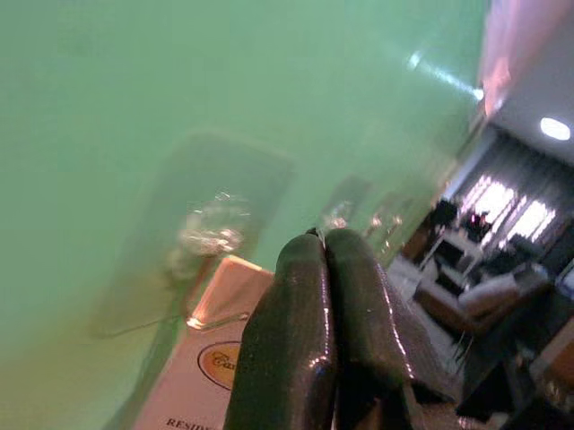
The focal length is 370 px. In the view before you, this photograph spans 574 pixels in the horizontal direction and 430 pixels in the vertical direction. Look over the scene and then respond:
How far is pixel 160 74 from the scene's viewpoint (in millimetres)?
64

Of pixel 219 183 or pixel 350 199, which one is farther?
pixel 350 199

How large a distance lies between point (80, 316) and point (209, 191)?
4.1cm

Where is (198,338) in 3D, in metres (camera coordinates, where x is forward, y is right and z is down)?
(0.111, -0.028, 0.038)

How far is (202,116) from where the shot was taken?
0.254 ft

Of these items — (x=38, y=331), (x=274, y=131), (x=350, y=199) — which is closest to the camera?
(x=38, y=331)

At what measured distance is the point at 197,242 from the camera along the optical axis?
0.101m

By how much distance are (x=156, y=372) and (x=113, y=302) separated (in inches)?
1.83

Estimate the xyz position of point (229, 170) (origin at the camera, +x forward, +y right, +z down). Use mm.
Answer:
(95, -16, -12)

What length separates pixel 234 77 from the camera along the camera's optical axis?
7.8cm

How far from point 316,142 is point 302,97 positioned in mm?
23

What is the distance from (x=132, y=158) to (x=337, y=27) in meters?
0.063

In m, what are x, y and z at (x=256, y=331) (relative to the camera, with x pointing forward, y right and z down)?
(0.069, -0.006, 0.022)

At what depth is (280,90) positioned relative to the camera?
0.305 ft

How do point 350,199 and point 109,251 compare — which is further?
point 350,199

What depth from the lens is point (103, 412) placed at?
110 mm

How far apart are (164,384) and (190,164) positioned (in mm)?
81

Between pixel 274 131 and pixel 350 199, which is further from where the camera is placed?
pixel 350 199

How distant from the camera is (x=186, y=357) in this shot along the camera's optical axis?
116mm

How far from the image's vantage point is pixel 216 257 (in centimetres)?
11.1

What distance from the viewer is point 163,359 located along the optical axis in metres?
0.122

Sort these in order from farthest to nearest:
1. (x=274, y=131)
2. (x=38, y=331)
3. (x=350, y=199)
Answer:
(x=350, y=199) → (x=274, y=131) → (x=38, y=331)

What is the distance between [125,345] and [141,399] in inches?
1.36
